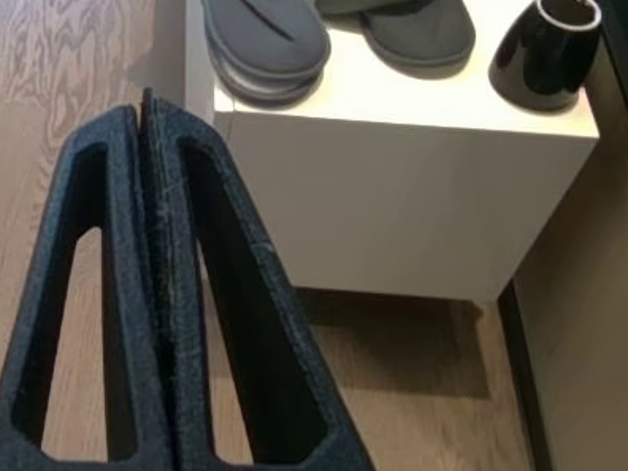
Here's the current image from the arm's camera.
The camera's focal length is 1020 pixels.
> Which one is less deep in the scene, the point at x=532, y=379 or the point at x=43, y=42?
The point at x=532, y=379.
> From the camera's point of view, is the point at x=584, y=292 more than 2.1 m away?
No.
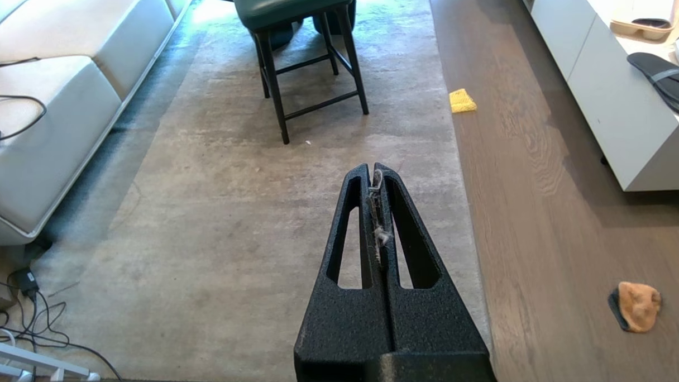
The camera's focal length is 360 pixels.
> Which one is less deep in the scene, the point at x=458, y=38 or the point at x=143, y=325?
The point at x=143, y=325.
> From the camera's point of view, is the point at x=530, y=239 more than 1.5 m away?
No.
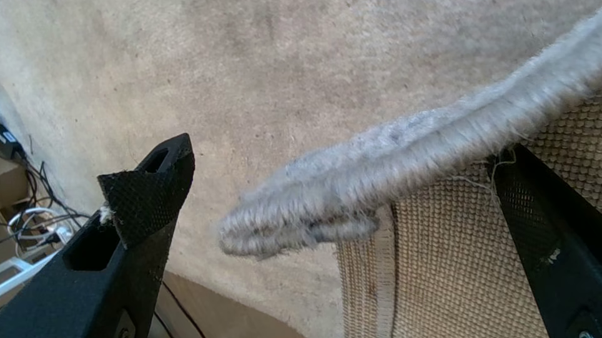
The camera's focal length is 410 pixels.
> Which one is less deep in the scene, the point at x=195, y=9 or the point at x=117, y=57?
The point at x=195, y=9.
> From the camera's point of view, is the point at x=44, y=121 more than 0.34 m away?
Yes.
